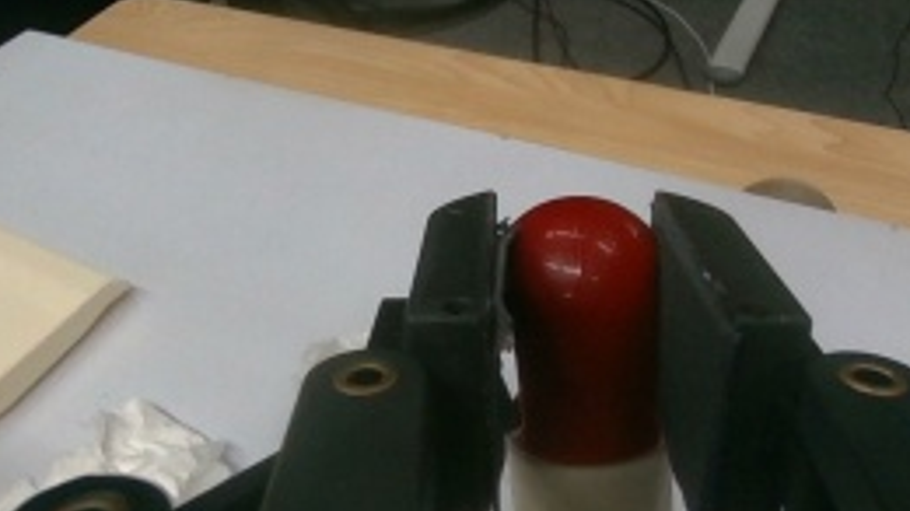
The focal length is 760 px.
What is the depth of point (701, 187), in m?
0.38
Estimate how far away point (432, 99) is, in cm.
48.9
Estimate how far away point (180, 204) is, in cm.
41.0
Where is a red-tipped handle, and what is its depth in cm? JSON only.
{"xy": [579, 260], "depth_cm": 9.1}
